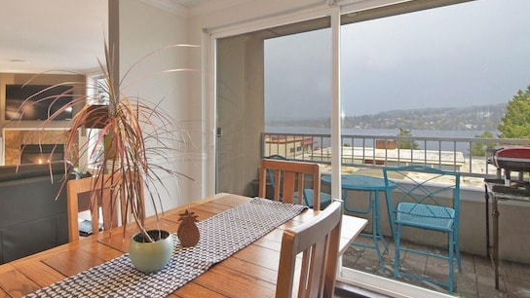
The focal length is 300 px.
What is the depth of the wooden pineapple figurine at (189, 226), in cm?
123.7
